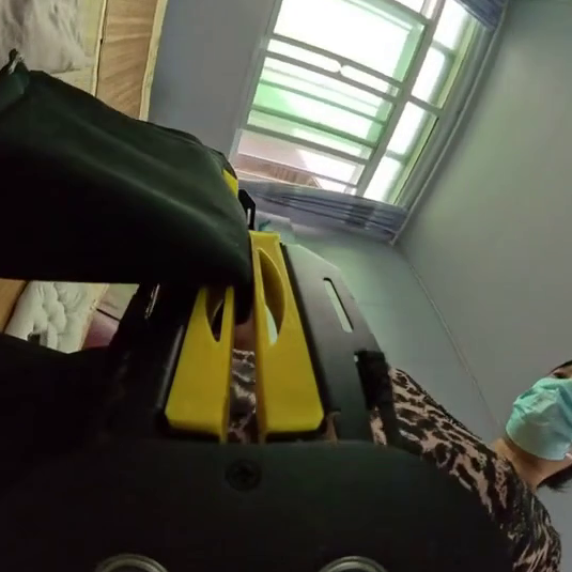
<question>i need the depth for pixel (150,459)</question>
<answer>Approximately 0.05 meters.</answer>
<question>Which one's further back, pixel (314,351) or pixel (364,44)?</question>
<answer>Pixel (364,44) sits farther back.</answer>
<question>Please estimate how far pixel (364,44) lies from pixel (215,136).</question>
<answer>Straight line: 1.62 meters.</answer>
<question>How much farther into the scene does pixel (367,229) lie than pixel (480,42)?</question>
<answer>Roughly 1.51 meters farther from the camera.</answer>
